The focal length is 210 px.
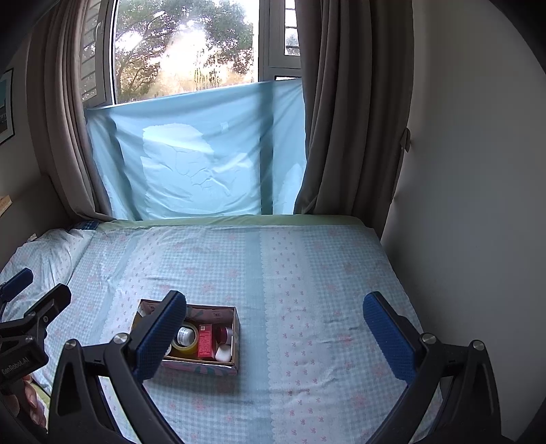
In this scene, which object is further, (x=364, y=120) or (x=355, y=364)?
(x=364, y=120)

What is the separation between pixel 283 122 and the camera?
89.8 centimetres

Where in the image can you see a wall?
(477, 205)

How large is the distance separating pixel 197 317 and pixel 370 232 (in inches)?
30.30

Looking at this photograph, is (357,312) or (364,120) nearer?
(357,312)

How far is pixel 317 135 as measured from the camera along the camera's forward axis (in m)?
0.749

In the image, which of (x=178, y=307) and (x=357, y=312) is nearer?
(x=178, y=307)

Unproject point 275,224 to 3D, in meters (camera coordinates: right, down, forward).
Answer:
(0.008, -0.036, 0.902)

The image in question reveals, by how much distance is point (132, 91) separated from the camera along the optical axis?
2.344ft

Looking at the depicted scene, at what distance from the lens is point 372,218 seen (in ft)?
3.160

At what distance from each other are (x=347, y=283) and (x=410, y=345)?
25.45 inches

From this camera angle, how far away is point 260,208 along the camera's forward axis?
1.206 meters

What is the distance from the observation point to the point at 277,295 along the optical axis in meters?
0.639

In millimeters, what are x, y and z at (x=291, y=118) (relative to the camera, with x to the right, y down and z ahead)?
(82, -537, 880)

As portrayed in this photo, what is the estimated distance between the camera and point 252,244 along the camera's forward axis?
0.806 m

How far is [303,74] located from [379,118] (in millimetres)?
340

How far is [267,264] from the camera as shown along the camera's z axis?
0.732 meters

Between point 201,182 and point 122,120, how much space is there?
23.94 inches

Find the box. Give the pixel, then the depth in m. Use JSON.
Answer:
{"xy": [204, 367], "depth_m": 0.404}
